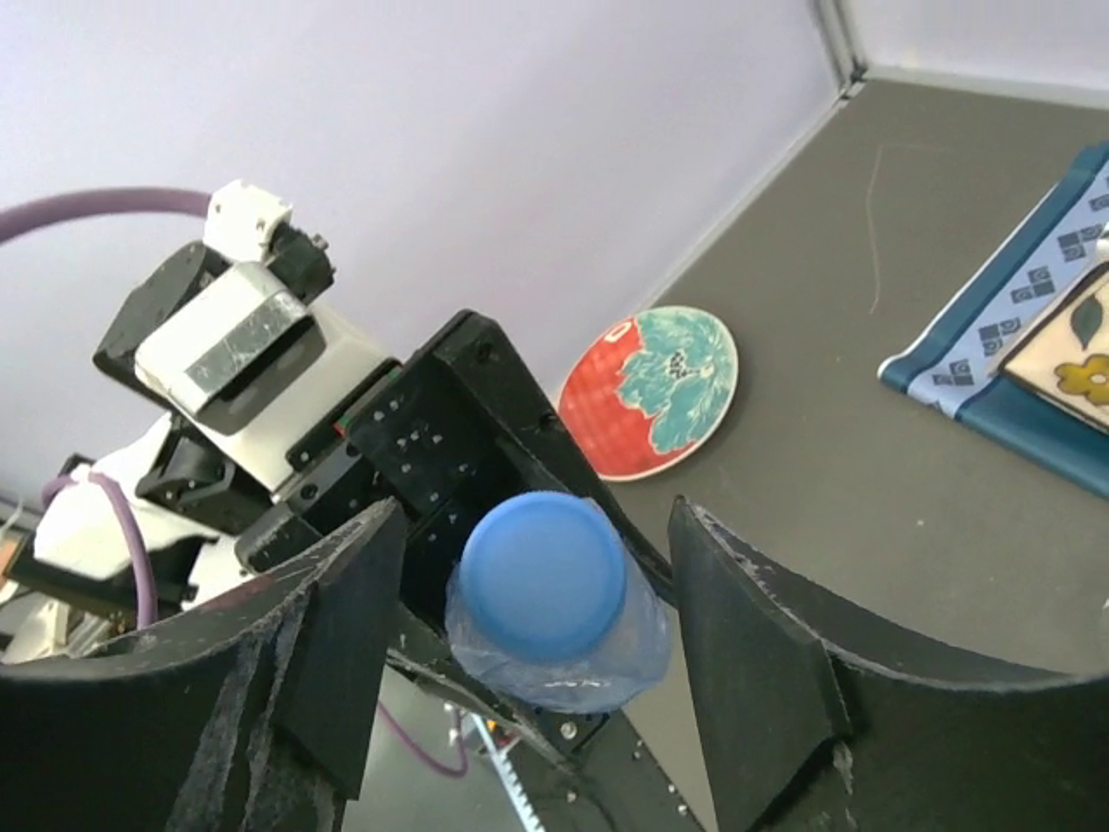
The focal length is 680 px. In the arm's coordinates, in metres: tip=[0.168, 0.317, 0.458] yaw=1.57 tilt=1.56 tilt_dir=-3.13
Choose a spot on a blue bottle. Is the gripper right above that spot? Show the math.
Blue bottle: at (557, 619)
Spot straight below the gripper: (908, 815)
Error right in the picture ≈ 0.008 m (measured in the arm's xy plane; from this camera angle, the point appears left of the landing spot)
Error up in the picture ≈ -0.028 m (measured in the arm's xy plane; from this camera angle, the point appears above the landing spot)
Picture right, in the arm's axes = (cos(yaw), sin(yaw)) = (cos(1.57), sin(1.57)) = (0.001, 1.000)
Picture up, in the arm's axes = (-sin(yaw), cos(yaw)) = (-1.000, 0.001)
Move = error right * picture right + error up * picture up = 0.008 * (0.001, 1.000) + (-0.028) * (-1.000, 0.001) = (0.028, 0.008) m
New position = tip + move = (0.168, 0.317) + (0.028, 0.008) = (0.196, 0.325) m
Distance to move = sqrt(0.028^2 + 0.008^2) = 0.029 m
Lined up (within 0.02 m)? 0.029 >= 0.02, so no
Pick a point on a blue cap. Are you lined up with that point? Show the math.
Blue cap: at (544, 571)
Spot straight below the gripper: (908, 815)
Error right in the picture ≈ 0.009 m (measured in the arm's xy plane; from this camera angle, the point appears left of the landing spot)
Error up in the picture ≈ -0.020 m (measured in the arm's xy plane; from this camera angle, the point appears above the landing spot)
Picture right, in the arm's axes = (cos(yaw), sin(yaw)) = (cos(1.57), sin(1.57)) = (0.001, 1.000)
Picture up, in the arm's axes = (-sin(yaw), cos(yaw)) = (-1.000, 0.001)
Move = error right * picture right + error up * picture up = 0.009 * (0.001, 1.000) + (-0.020) * (-1.000, 0.001) = (0.020, 0.009) m
New position = tip + move = (0.168, 0.317) + (0.020, 0.009) = (0.188, 0.326) m
Distance to move = sqrt(0.020^2 + 0.009^2) = 0.022 m
Lined up (within 0.02 m)? 0.022 >= 0.02, so no
